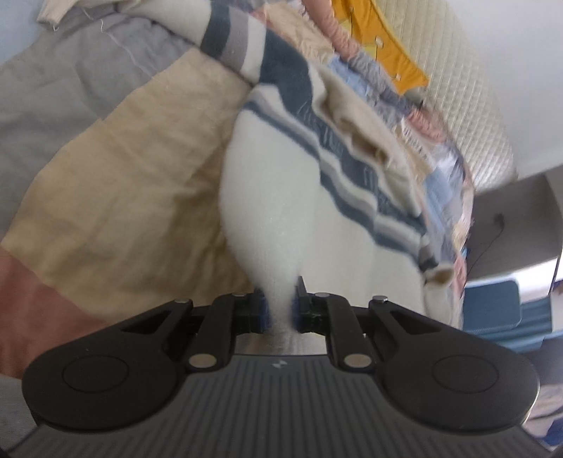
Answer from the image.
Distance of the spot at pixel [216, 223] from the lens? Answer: 28.1 centimetres
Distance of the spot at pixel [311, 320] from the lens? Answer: 9.9 centimetres
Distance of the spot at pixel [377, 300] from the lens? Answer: 9.8 centimetres
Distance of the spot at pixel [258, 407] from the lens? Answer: 4.5 centimetres
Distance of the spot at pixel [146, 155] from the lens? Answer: 23.9 centimetres
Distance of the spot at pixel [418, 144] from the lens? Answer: 88.8 centimetres
